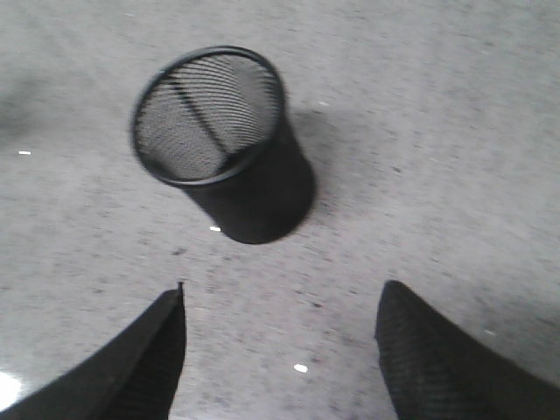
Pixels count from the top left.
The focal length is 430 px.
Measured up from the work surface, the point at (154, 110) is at 8.6 centimeters.
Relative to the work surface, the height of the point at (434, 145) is 0.0 centimeters.
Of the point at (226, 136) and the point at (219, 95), the point at (219, 95) is higher.
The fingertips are 14.7 centimeters off the work surface.
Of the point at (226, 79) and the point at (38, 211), the point at (38, 211) is lower.
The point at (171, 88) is 8.6 centimeters above the work surface.
